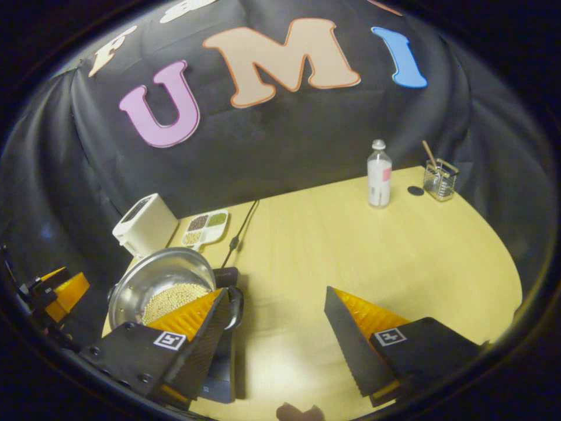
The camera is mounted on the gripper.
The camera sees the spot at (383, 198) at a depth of 439 millimeters.
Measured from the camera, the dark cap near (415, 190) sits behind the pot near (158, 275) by 148 millimeters.
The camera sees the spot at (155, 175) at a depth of 532 millimeters.
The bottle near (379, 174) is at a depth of 399 millimeters.
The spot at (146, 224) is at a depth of 472 millimeters.
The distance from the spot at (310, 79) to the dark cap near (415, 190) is 479 millimeters.
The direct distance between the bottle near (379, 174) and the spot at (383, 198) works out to 80 millimeters.
